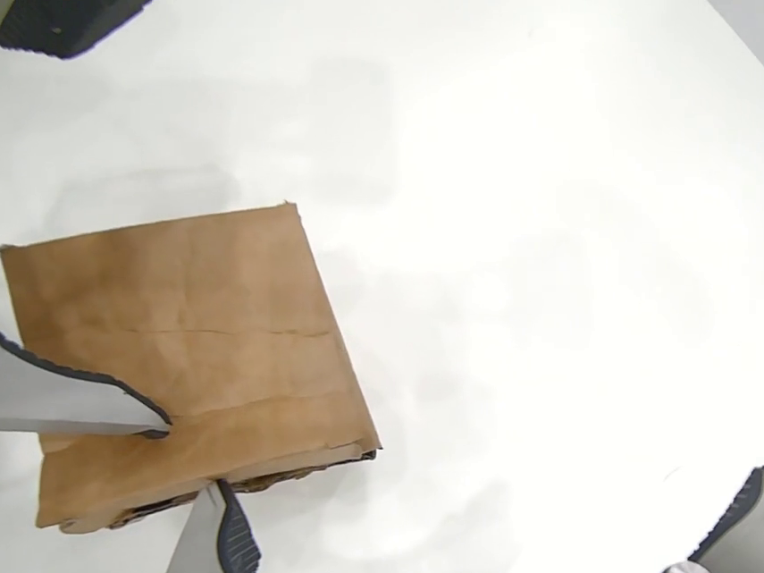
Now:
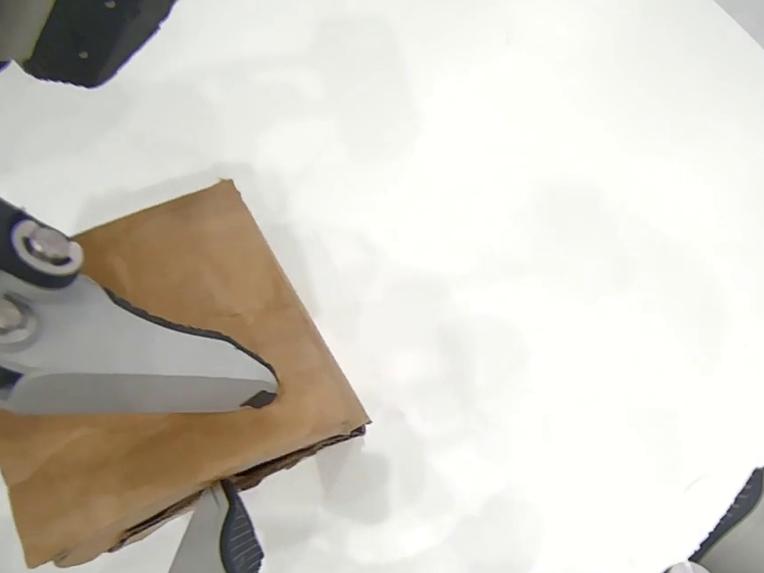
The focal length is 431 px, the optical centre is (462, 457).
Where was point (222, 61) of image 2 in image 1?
[257, 19]
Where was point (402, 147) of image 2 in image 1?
[421, 121]
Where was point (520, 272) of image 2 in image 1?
[524, 251]
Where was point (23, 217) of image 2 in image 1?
moved
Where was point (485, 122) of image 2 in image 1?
[502, 107]
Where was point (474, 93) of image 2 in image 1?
[494, 79]
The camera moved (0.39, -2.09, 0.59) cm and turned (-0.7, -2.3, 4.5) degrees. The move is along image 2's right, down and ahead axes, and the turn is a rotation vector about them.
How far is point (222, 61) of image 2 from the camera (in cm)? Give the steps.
In image 1: (257, 19)
Lens distortion: too large to triangulate
Depth ≈ 18.4 cm
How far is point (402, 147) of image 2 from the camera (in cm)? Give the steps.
In image 1: (421, 121)
Lens distortion: too large to triangulate
Depth ≈ 20.7 cm
